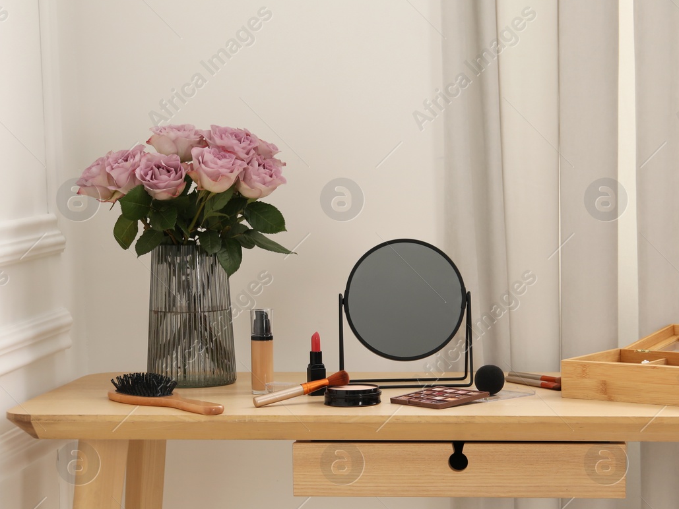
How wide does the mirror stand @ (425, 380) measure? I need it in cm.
It's about 18.2 centimeters across.
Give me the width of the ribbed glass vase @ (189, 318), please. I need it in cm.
Maybe 11.2 centimeters.
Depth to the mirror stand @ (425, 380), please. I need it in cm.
I'd estimate 152.4 centimeters.
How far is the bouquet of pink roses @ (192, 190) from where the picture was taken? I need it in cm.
The depth is 149.9 centimeters.
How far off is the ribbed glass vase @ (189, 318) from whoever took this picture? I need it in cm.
148.5 centimeters from the camera.
